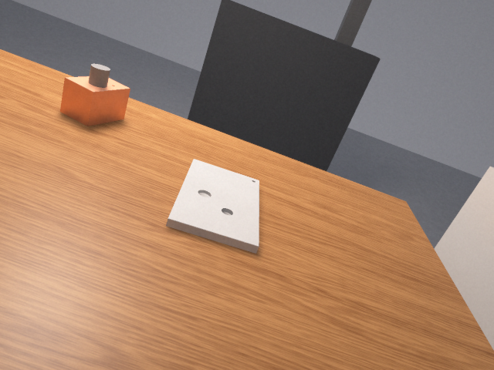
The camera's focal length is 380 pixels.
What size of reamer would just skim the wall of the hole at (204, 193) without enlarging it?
0.8 in.
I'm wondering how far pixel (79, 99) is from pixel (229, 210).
12.7 in.
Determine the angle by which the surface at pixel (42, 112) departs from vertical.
90°.
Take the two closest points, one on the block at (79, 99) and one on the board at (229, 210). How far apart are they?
7.0 in.
